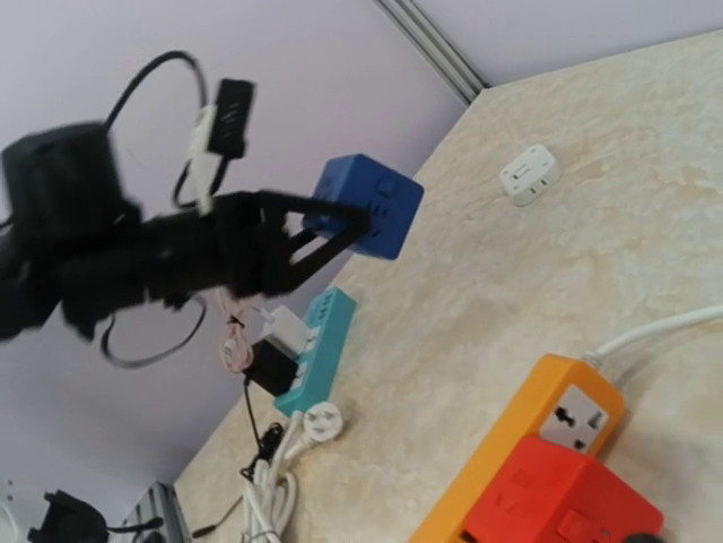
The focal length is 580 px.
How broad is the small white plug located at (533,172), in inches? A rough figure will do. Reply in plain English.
Width-wise, the small white plug located at (533,172) comes in at 2 inches.
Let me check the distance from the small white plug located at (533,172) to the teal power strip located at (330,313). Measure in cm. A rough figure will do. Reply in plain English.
From the small white plug located at (533,172) to the teal power strip located at (330,313) it is 26 centimeters.
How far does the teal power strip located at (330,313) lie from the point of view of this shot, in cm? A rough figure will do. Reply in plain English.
From the lens, the teal power strip located at (330,313) is about 63 centimeters away.
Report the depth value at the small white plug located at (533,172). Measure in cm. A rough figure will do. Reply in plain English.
From the lens, the small white plug located at (533,172) is about 53 centimeters away.
